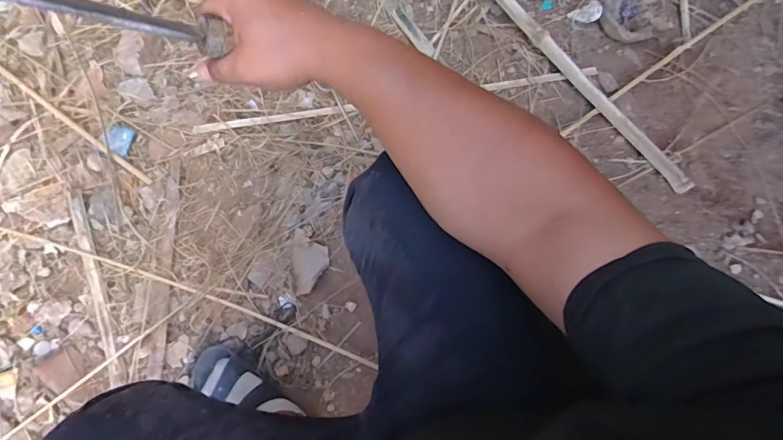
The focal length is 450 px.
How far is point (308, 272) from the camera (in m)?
0.841
